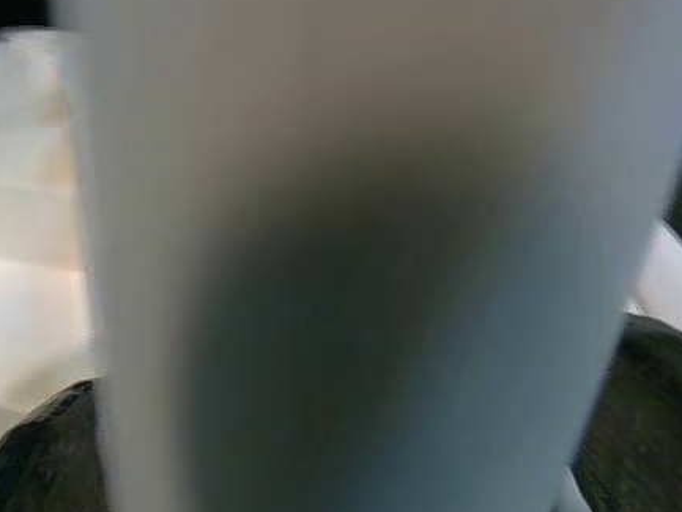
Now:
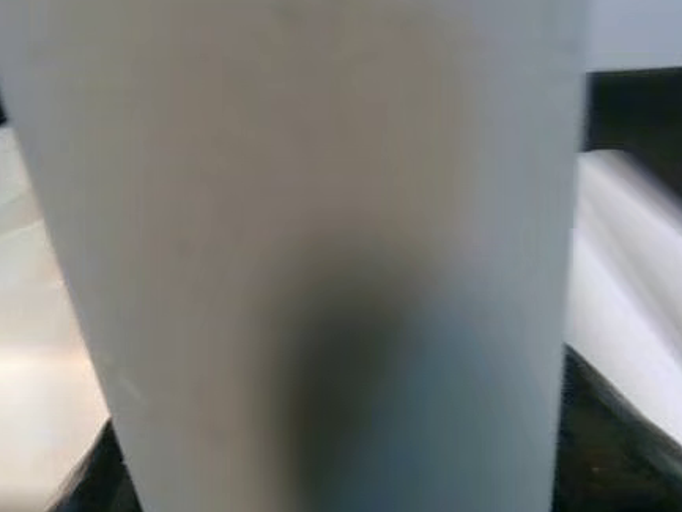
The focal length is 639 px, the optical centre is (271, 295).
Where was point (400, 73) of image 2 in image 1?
out of view
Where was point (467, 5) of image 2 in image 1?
out of view
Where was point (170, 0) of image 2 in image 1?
out of view
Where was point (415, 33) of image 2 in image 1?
out of view
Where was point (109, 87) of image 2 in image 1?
out of view
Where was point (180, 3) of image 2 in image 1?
out of view
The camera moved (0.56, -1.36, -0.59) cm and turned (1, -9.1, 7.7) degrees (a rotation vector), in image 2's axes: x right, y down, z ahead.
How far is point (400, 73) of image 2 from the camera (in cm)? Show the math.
Match in image 1: out of view, so can't triangulate
Depth by eye ≈ 5.2 cm
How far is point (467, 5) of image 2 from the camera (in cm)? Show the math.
Match in image 1: out of view, so can't triangulate
Depth by eye ≈ 5.2 cm
